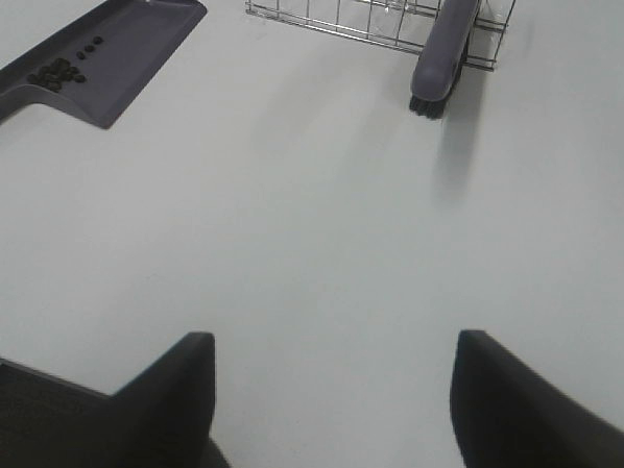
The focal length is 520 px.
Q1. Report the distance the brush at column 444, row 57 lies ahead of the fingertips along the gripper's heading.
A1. Around 32.5 centimetres forward.

